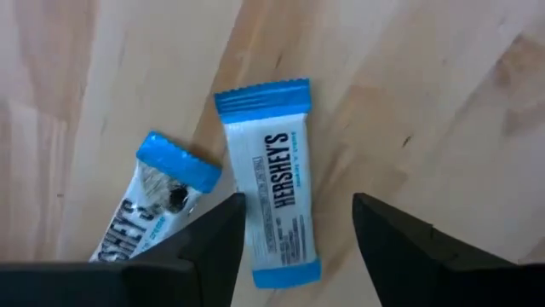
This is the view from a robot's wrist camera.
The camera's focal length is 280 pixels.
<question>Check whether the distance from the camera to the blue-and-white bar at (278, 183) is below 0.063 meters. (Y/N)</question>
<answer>N</answer>
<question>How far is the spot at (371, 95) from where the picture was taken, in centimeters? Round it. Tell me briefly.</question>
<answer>The spot at (371, 95) has a depth from the camera of 11 centimeters.</answer>
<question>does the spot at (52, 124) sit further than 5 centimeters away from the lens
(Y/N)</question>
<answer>Y</answer>
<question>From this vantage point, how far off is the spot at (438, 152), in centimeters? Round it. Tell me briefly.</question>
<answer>Relative to the camera, the spot at (438, 152) sits at a depth of 12 centimeters.</answer>
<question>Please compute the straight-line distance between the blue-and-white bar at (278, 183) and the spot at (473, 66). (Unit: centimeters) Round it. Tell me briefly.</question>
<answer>From the blue-and-white bar at (278, 183) to the spot at (473, 66) it is 9 centimeters.</answer>
